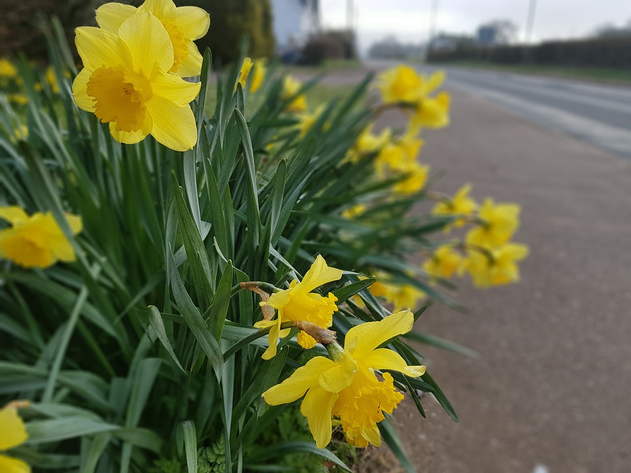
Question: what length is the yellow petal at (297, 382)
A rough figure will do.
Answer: 4 cm.

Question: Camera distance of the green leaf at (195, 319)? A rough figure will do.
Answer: 40 cm.

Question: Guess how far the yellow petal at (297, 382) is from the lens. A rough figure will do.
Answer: 38 cm.

